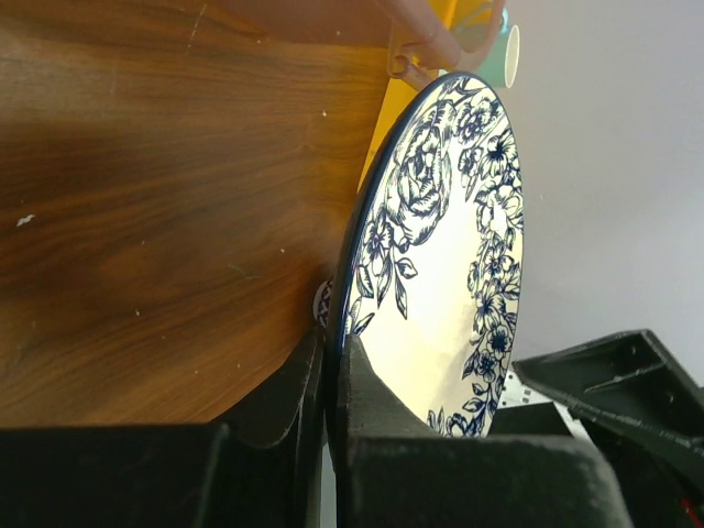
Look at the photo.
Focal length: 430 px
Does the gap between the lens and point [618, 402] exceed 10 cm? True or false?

true

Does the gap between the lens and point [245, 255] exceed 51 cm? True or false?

false

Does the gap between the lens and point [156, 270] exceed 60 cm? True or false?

false

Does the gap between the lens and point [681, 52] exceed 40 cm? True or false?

true

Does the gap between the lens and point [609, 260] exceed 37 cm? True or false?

true

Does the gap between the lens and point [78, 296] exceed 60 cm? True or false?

false

